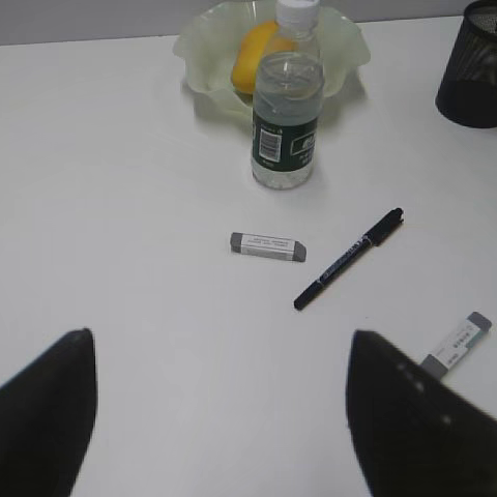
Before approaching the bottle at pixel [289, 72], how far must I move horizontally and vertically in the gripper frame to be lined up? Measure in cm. 5.9 centimeters right and 4.7 centimeters up
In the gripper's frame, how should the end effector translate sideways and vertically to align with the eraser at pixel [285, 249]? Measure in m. 0.060 meters right and 0.094 meters down
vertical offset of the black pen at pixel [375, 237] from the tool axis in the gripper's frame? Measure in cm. 8.7 centimeters down
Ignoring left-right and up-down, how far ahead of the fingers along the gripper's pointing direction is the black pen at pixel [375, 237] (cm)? approximately 30.8 centimeters
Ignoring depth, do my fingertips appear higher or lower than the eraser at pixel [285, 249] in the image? lower
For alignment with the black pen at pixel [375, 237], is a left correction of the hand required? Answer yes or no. no
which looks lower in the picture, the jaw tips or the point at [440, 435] the point at [440, 435]
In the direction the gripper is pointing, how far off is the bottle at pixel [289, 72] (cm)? approximately 32.4 centimeters
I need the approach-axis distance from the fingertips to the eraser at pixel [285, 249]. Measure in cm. approximately 29.8 centimeters
